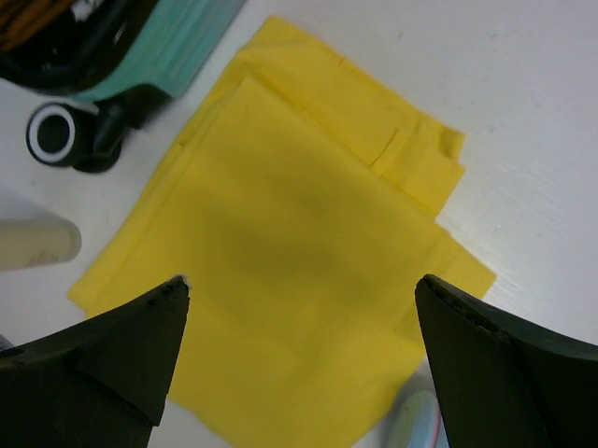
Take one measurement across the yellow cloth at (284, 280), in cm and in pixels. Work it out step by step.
Physical size ≈ 31.3 cm
Endpoints: (192, 410), (409, 104)
Size in pixels = √((409 - 192)² + (410 - 104)²) = 375 px
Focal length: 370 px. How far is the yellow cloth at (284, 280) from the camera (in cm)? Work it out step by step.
Depth = focal length × physical size / size in pixels = 370 × 31.3 / 375 = 30.9 cm
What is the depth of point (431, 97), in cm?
29.7
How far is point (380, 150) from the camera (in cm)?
28.6
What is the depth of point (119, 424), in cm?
9.3
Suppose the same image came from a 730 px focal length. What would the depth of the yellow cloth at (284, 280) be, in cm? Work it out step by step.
Depth = focal length × physical size / size in pixels = 730 × 31.3 / 375 = 60.9 cm
